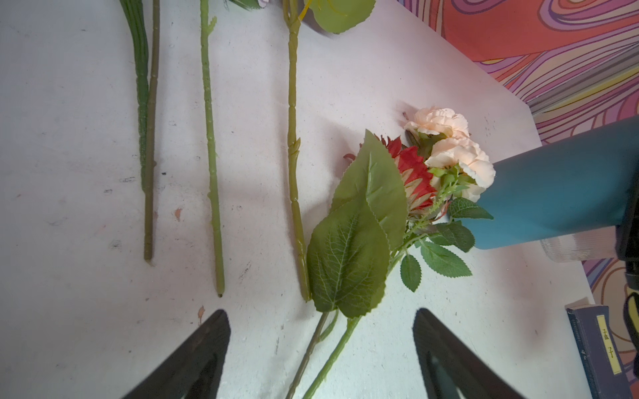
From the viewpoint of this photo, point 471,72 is 49 cm away.
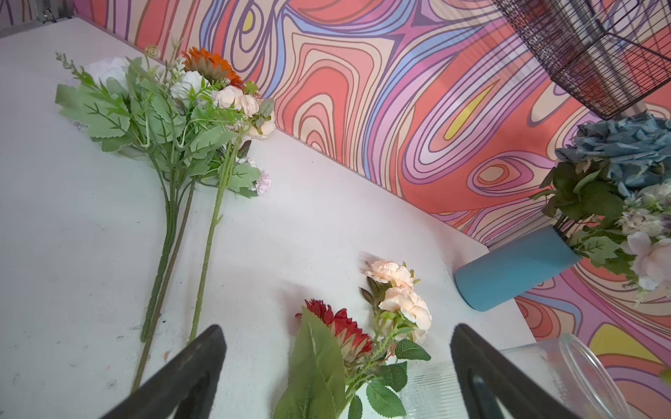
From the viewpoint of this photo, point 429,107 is 53 cm away.
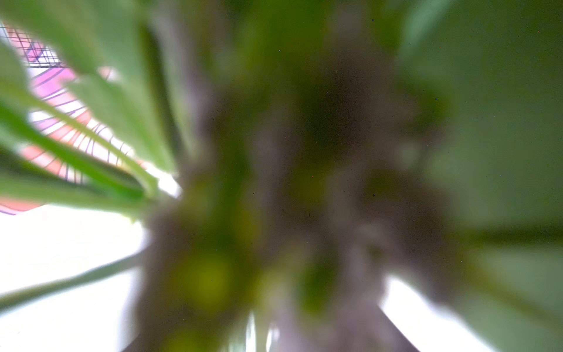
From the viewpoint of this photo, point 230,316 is 8 cm away.
